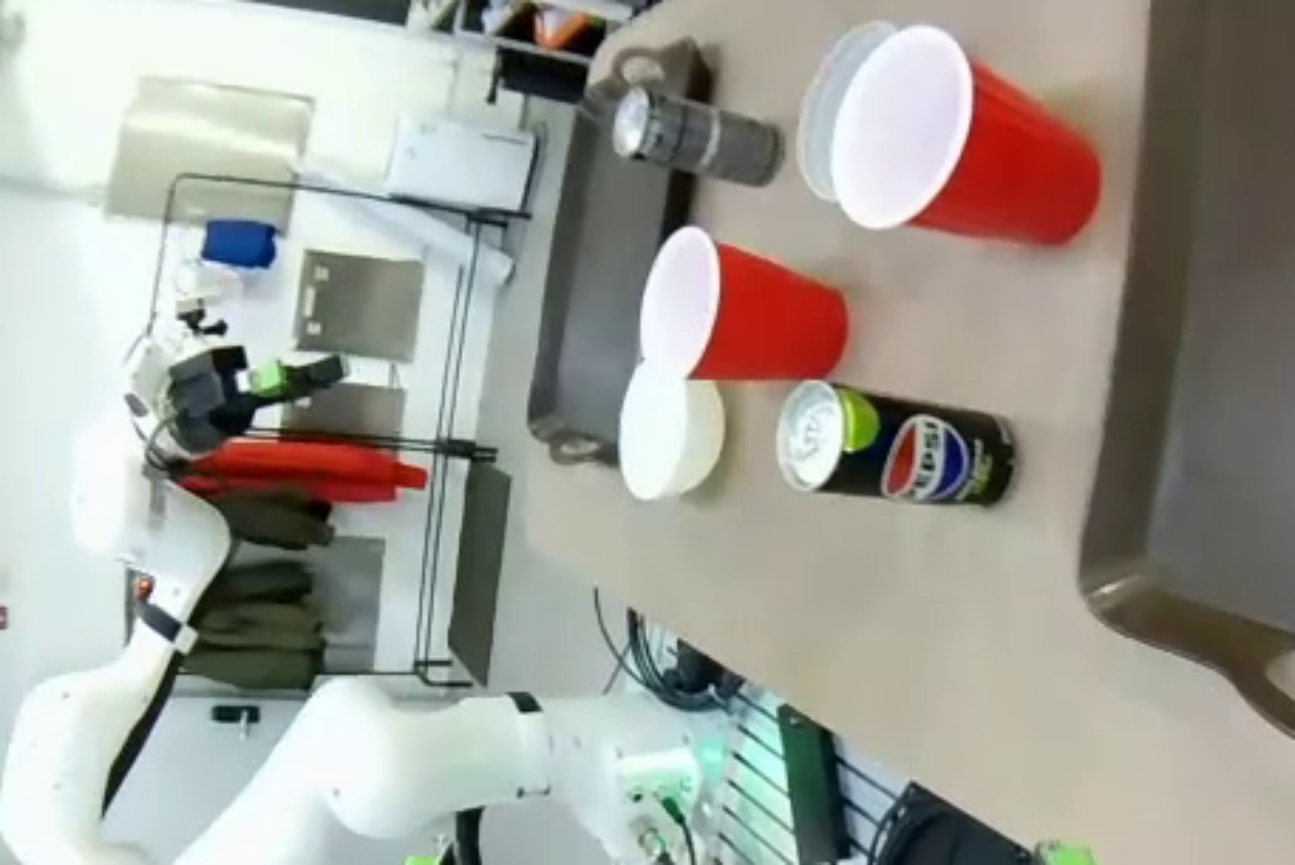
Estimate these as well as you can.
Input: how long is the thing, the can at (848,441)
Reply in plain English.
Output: Judging from the image, the can at (848,441) is about 4.8 inches long.
